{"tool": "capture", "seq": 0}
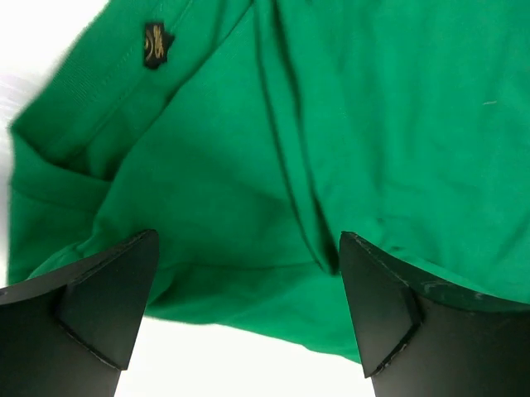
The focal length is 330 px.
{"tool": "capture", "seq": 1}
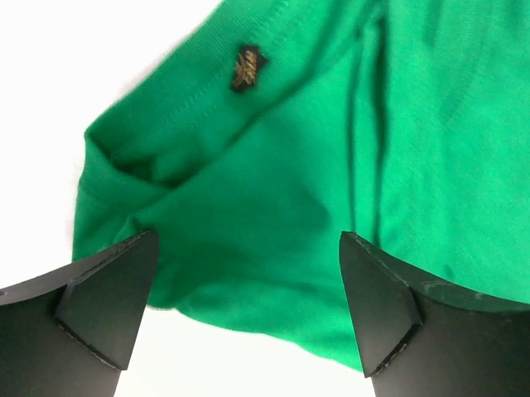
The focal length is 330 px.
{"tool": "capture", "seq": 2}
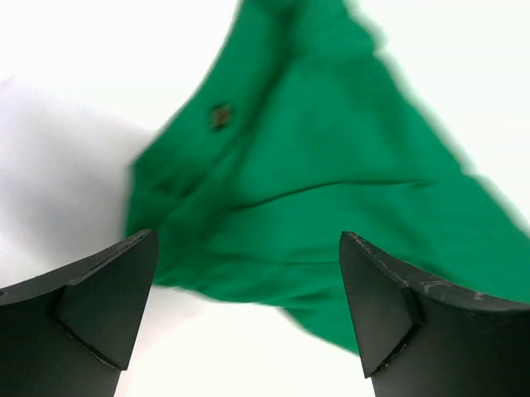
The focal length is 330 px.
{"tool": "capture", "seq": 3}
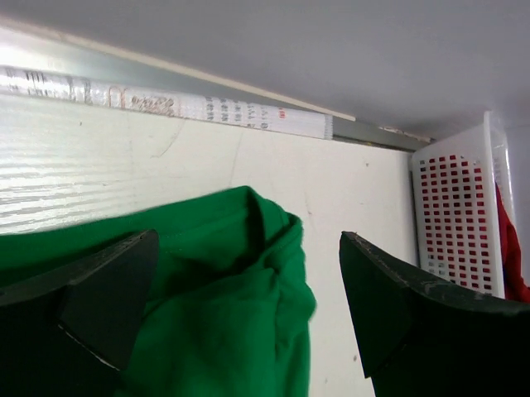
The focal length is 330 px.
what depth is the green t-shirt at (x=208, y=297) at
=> 6.8 inches
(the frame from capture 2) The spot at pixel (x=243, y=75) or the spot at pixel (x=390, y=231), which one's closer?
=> The spot at pixel (x=243, y=75)
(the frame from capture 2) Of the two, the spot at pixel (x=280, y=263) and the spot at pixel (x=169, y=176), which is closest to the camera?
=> The spot at pixel (x=169, y=176)
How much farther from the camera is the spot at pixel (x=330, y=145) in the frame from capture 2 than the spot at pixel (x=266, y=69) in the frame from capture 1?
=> 4.5 inches
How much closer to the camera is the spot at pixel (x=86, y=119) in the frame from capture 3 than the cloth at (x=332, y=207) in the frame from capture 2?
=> 4.7 inches
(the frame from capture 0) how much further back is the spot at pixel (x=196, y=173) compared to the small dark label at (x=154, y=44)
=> 1.0 inches
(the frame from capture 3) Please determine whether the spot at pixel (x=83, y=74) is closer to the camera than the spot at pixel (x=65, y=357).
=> No
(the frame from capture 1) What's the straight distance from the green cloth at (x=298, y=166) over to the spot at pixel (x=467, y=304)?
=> 3.8 inches
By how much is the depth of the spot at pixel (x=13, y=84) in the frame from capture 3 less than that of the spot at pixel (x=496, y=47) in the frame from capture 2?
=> 5.1 inches
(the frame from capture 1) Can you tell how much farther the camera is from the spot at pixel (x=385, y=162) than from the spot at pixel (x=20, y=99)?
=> 1.2 inches
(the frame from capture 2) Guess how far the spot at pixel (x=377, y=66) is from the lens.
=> 9.2 inches
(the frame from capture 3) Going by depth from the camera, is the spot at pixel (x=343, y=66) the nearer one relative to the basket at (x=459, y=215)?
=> Yes
